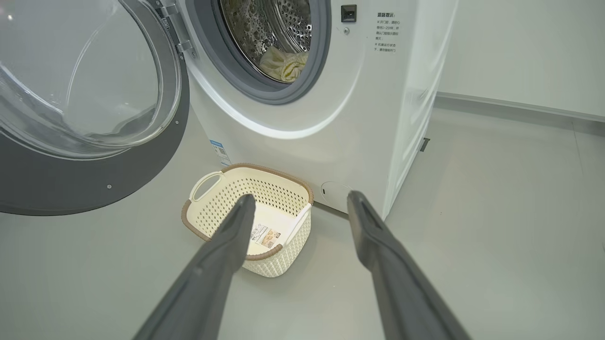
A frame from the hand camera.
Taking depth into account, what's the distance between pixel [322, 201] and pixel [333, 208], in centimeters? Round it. about 3cm
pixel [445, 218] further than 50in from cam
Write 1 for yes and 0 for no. 0
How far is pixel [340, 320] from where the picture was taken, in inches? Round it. about 18in
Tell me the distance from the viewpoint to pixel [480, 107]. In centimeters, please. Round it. about 90cm
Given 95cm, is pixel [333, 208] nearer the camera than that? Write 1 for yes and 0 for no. 1
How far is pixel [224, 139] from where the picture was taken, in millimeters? about 705mm
